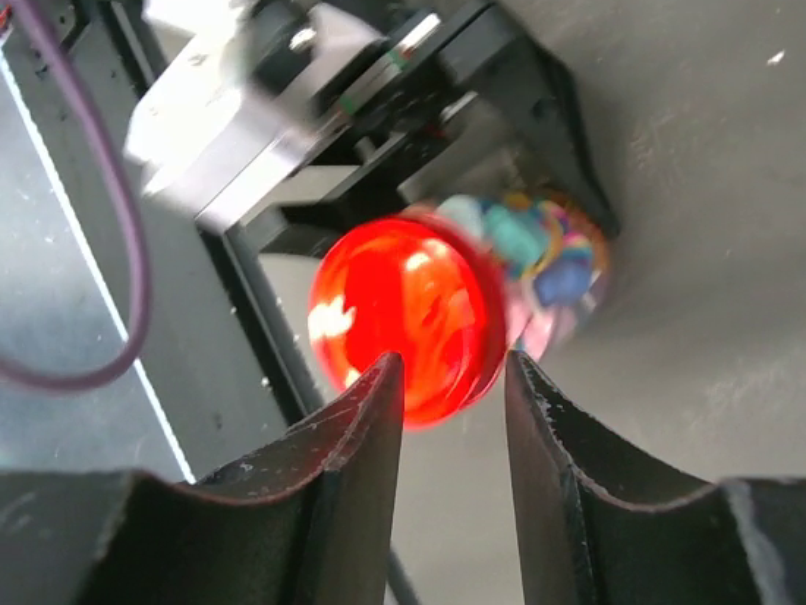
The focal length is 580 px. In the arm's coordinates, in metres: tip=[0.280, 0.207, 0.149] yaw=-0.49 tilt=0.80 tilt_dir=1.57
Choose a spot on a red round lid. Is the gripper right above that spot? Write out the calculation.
Red round lid: at (402, 286)
Going straight down, the gripper lands at: (468, 357)
Error right in the image: about -0.023 m
Error up in the image: about 0.017 m
Image right, in the arm's axes = (cos(yaw), sin(yaw)) = (cos(-0.49), sin(-0.49)) = (0.882, -0.471)
Image up, in the arm's axes = (-sin(yaw), cos(yaw)) = (0.471, 0.882)
Move = error right * image right + error up * image up = -0.023 * (0.882, -0.471) + 0.017 * (0.471, 0.882) = (-0.012, 0.026) m
Target = tip + move = (0.280, 0.207) + (-0.012, 0.026) = (0.268, 0.233) m
Length of the move = sqrt((-0.012)^2 + 0.026^2) = 0.029 m
Lined up (within 0.02 m)? 0.029 >= 0.02, so no
